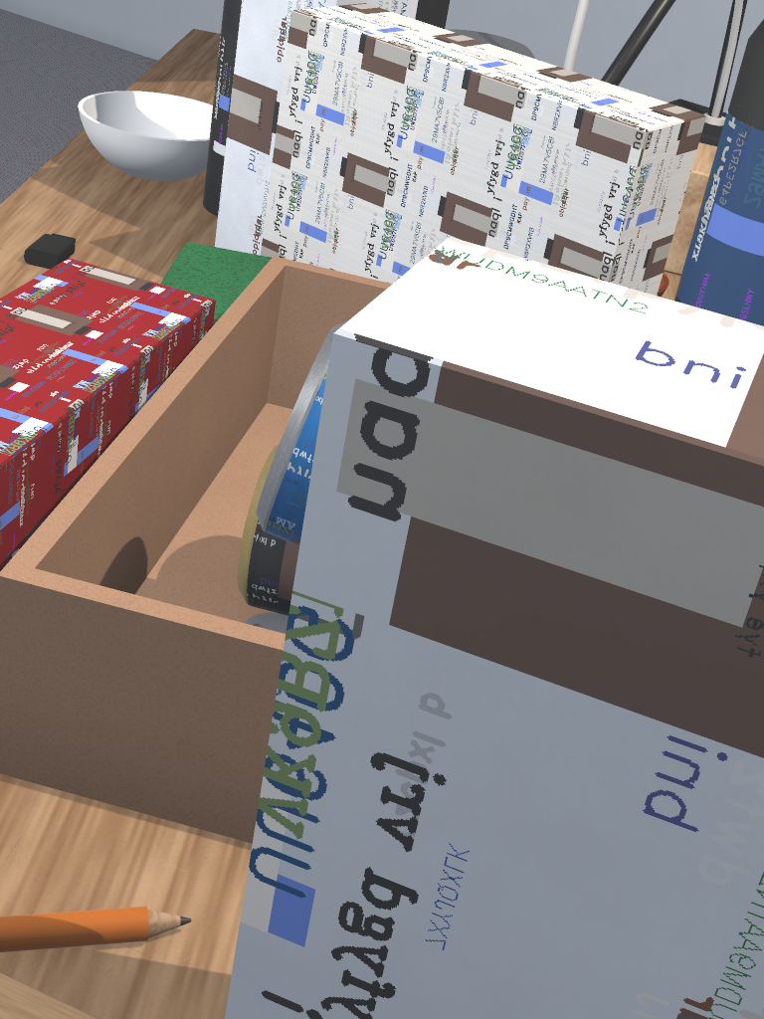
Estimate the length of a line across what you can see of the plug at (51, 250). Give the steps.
Physical span ≈ 2.3 cm
Edges: (29, 246), (70, 255)
Span in the image = √((70 − 29)² + (255 − 246)²) = 42 px
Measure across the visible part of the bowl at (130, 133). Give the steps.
Physical span ≈ 8.3 cm
Edges: (84, 129), (208, 142)
Span in the image = √((208 − 84)² + (142 − 129)²) = 125 px
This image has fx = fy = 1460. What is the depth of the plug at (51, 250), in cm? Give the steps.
Depth = focal length × physical span ÷ span in the image = 1460 × 2.3 ÷ 42 = 80.0 cm
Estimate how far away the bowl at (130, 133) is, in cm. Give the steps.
Depth = focal length × physical span ÷ span in the image = 1460 × 8.3 ÷ 125 = 96.9 cm
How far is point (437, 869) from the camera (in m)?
0.291
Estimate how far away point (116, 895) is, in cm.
42.8
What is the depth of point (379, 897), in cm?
30.0
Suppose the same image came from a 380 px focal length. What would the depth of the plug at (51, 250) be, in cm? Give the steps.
Depth = focal length × physical span ÷ span in the image = 380 × 2.3 ÷ 42 = 20.8 cm
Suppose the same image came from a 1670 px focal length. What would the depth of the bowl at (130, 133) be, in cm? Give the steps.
Depth = focal length × physical span ÷ span in the image = 1670 × 8.3 ÷ 125 = 110.9 cm
